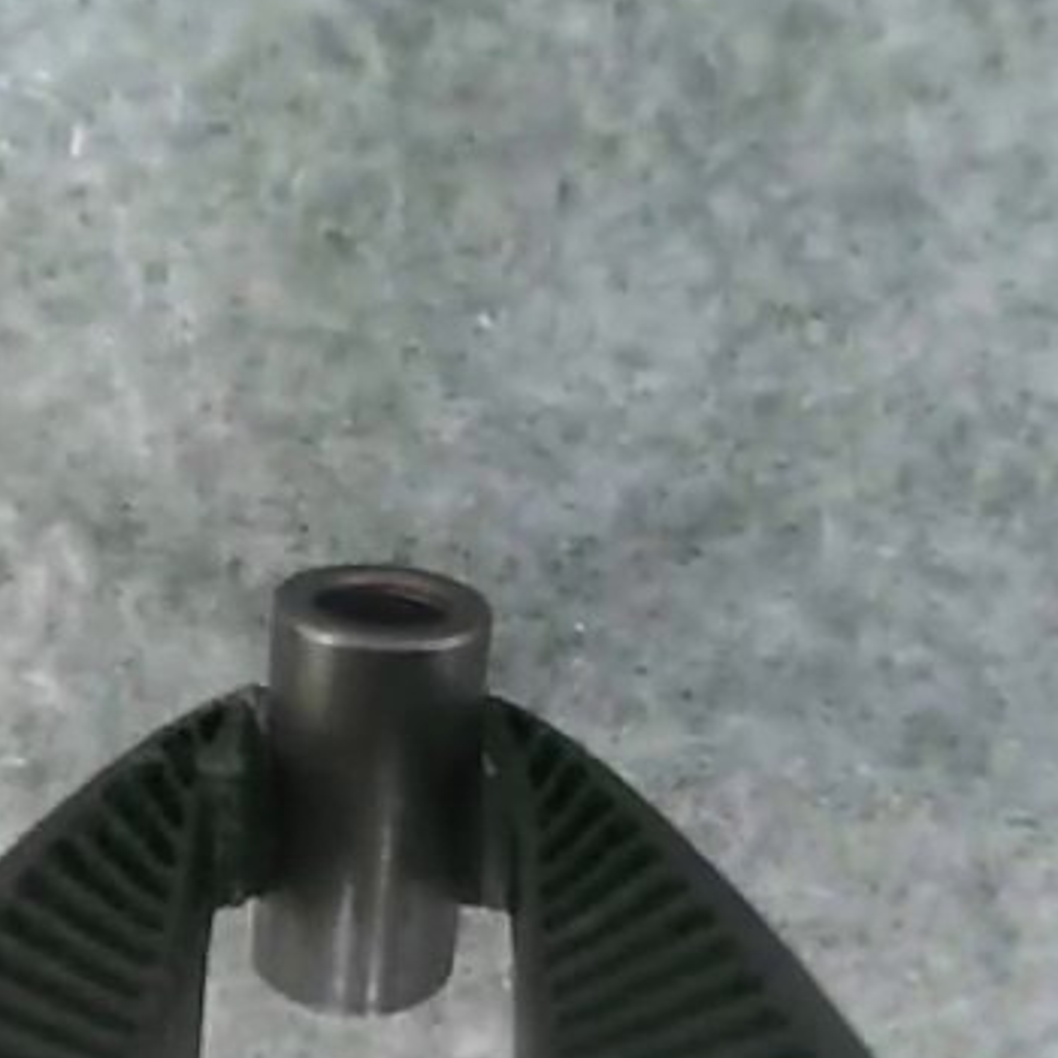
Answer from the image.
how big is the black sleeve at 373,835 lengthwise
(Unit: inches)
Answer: Roughly 1.5 inches
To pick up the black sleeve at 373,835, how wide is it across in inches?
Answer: Roughly 0.7 inches
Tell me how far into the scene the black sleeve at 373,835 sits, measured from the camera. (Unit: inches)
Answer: Roughly 4.4 inches
